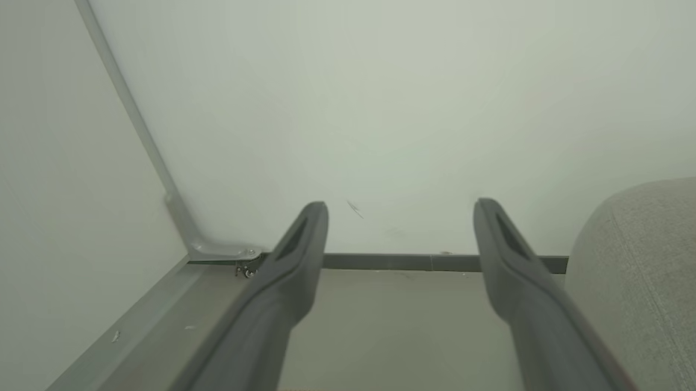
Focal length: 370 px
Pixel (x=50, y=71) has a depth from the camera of 73.6 cm.
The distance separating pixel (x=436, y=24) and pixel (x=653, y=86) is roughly 36.0 cm.
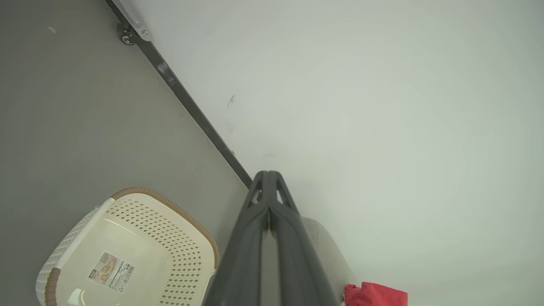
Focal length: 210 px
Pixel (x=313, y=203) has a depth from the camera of 98.4 cm.
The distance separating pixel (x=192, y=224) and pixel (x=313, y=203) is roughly 64.7 cm.
